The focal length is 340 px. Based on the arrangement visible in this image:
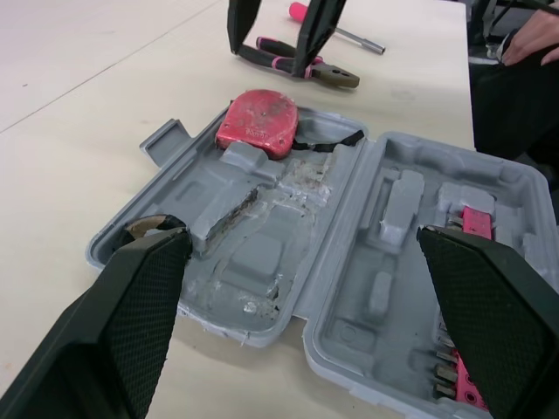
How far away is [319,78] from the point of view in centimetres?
37.9

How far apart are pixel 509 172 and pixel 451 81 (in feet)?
0.613

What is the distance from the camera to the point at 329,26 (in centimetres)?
23.9

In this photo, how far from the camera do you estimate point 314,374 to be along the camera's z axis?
0.166 metres

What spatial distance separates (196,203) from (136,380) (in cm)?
16.9

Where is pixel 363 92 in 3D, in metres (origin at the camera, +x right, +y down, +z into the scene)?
(0.090, -0.124, 0.366)

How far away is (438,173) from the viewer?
0.857ft

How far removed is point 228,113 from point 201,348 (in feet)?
0.606

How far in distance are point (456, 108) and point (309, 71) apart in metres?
0.158

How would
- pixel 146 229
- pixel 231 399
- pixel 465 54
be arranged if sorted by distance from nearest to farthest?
pixel 231 399 < pixel 146 229 < pixel 465 54

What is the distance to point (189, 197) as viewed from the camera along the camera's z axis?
0.234 m

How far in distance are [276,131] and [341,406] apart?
7.59 inches

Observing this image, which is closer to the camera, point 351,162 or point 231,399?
point 231,399

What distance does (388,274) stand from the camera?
191 mm

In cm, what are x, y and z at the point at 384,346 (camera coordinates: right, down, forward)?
(5.1, 6.7, 16.7)

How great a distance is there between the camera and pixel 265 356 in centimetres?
17.1

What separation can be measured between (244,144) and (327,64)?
0.215 metres

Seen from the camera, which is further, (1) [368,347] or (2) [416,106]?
(2) [416,106]

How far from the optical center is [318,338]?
6.11 inches

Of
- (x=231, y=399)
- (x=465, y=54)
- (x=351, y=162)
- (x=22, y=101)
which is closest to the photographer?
(x=231, y=399)

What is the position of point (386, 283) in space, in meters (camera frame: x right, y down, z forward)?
(0.058, 0.040, 0.186)

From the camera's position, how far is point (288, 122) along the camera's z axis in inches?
10.95
